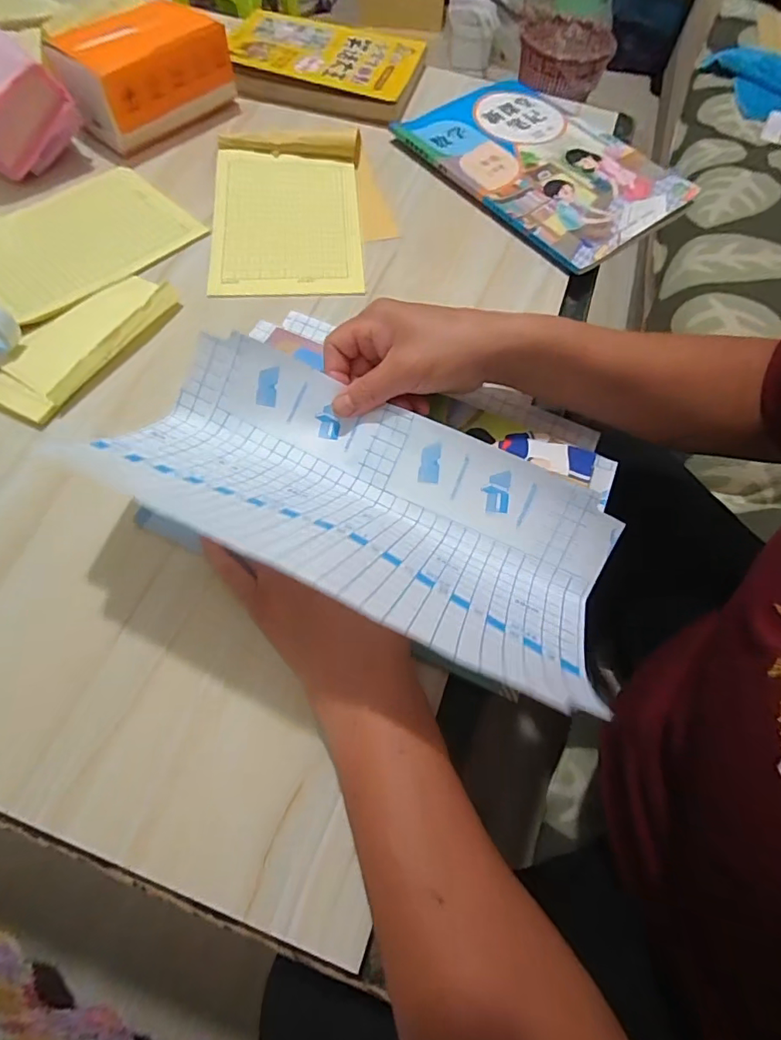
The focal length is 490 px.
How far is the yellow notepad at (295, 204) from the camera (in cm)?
44.0
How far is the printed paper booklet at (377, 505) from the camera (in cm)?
26.7
